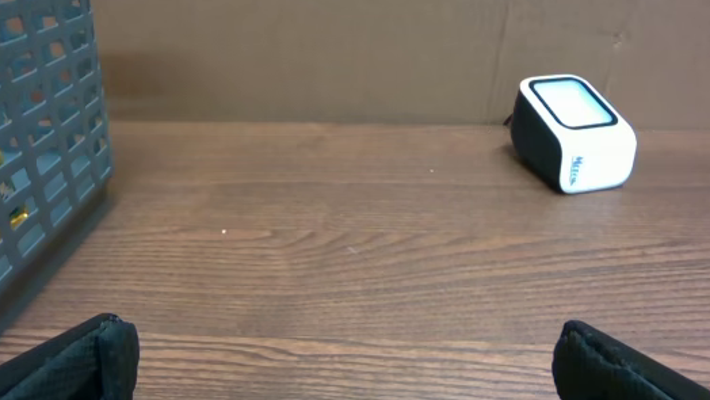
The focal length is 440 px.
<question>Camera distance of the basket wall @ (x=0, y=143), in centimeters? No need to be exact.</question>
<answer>It's 26 centimeters away.</answer>
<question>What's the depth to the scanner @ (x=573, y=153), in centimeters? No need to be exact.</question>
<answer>Estimated at 44 centimeters.</answer>
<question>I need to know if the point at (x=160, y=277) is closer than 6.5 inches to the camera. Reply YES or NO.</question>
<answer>NO</answer>
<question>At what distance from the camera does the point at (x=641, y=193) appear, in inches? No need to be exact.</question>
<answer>Its depth is about 18 inches.</answer>
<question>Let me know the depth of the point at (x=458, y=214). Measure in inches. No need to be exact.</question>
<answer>Somewhere near 17 inches.</answer>
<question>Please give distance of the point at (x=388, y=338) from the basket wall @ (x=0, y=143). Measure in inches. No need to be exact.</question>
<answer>About 11 inches.</answer>
